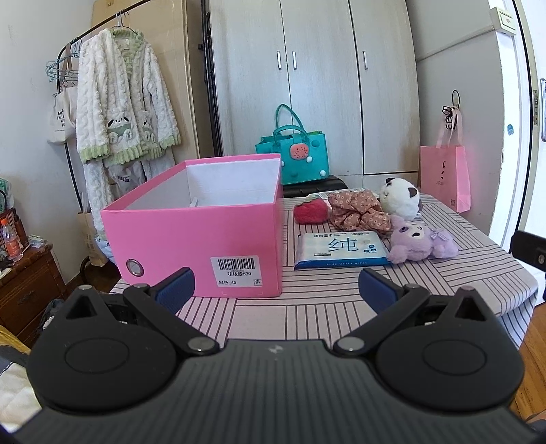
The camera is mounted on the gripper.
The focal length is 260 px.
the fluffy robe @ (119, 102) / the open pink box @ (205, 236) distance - 934 millimetres
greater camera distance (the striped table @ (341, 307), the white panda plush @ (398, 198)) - The white panda plush
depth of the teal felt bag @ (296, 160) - 1016 millimetres
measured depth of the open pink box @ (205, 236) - 231 millimetres
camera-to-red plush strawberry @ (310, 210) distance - 410 millimetres
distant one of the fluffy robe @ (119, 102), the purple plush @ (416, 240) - The fluffy robe
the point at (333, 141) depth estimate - 1159 millimetres
